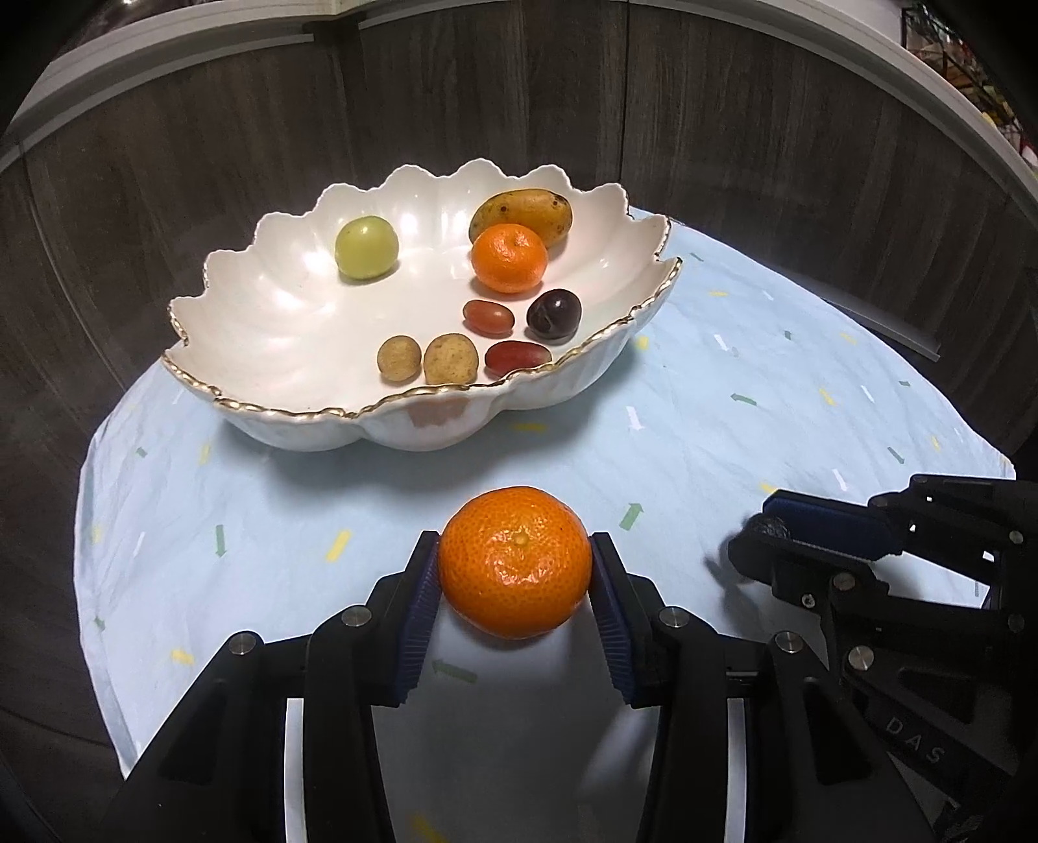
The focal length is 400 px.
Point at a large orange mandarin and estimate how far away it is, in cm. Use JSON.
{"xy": [513, 548], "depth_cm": 9.7}
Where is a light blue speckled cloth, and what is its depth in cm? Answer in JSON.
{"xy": [751, 388], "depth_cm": 19.4}
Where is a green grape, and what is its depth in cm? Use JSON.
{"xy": [365, 244], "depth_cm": 23.3}
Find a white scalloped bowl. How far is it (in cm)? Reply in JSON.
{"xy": [279, 344], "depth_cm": 20.9}
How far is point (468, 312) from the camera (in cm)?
20.8
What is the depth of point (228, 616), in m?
0.118
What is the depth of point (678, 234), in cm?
31.0
